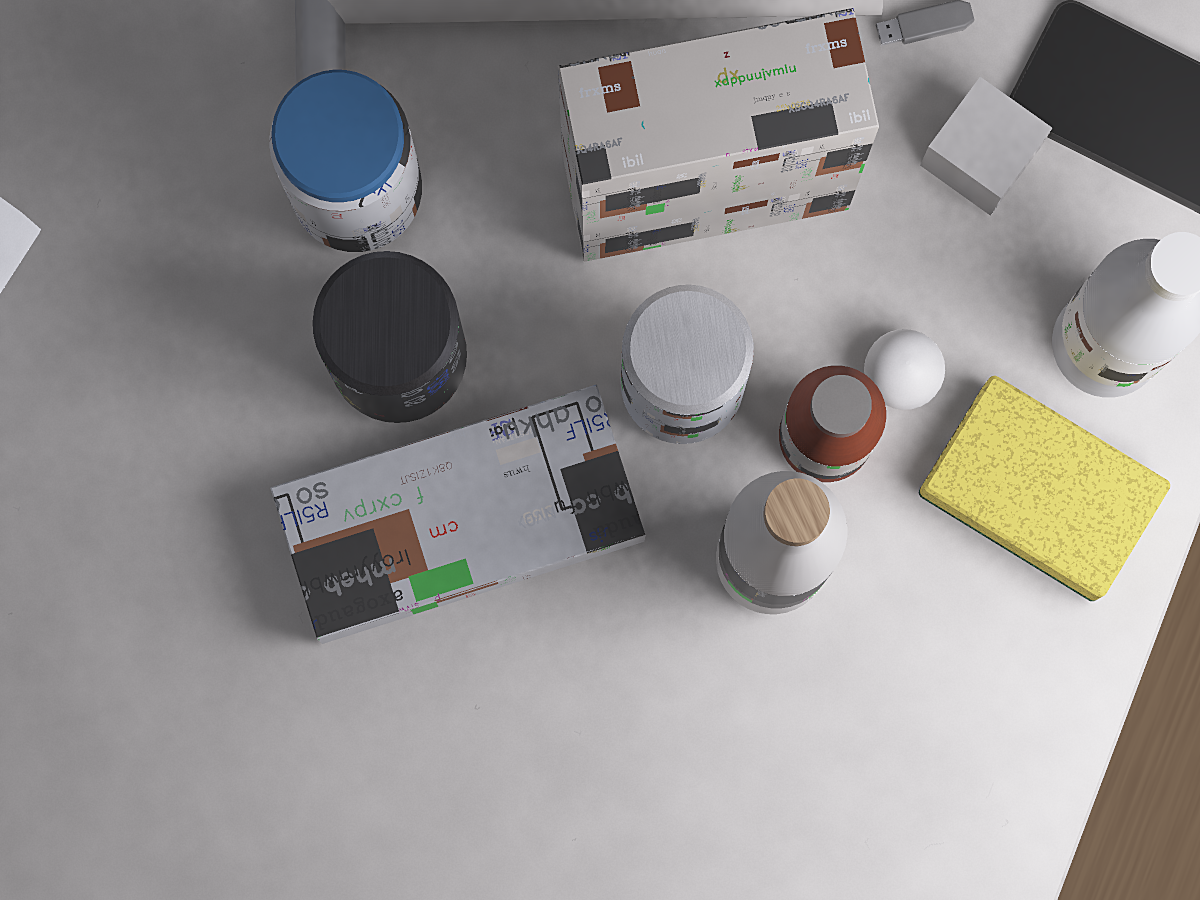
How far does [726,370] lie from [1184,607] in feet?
3.572

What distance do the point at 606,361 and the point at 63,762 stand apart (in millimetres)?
359

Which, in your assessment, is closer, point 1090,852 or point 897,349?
point 897,349

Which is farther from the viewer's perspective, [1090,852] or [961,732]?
[1090,852]

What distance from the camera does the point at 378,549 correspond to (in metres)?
1.730

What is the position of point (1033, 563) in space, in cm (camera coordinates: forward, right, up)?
(175.4, 23.0, -6.0)

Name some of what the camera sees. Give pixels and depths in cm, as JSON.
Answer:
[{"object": "box", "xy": [716, 133], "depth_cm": 159.0}]

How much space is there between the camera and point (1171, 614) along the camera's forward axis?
2652 mm

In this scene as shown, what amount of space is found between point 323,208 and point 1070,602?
0.449 meters

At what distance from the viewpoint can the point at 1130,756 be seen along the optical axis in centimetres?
263.7

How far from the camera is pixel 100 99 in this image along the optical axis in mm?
1798

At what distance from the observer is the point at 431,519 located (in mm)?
1732

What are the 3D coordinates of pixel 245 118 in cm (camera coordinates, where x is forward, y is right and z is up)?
(179.7, -19.2, 18.0)

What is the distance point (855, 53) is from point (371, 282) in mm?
273

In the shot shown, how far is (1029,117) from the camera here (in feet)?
5.738

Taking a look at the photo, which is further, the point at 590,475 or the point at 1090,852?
the point at 1090,852

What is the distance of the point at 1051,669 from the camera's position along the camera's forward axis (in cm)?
175.8

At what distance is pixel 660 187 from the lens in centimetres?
163.1
